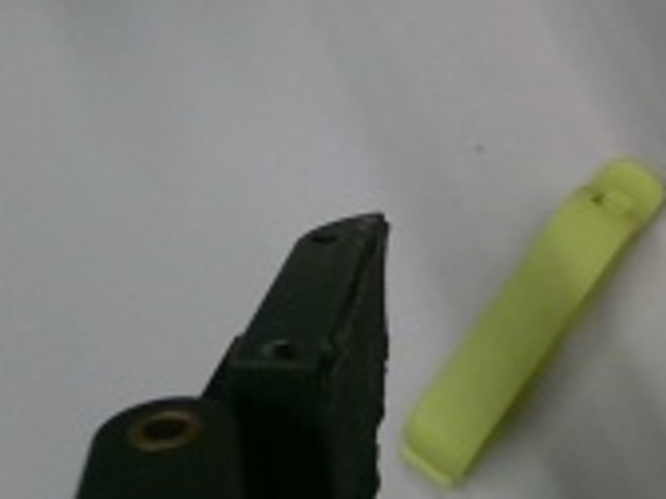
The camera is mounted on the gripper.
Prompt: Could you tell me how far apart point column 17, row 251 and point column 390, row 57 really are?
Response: The distance of point column 17, row 251 from point column 390, row 57 is about 9 cm.

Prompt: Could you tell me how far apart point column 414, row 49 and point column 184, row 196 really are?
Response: The distance of point column 414, row 49 from point column 184, row 196 is about 6 cm.

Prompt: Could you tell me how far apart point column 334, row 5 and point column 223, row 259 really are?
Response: The distance of point column 334, row 5 from point column 223, row 259 is about 6 cm.

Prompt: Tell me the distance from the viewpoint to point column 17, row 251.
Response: Point column 17, row 251 has a depth from the camera of 19 cm.

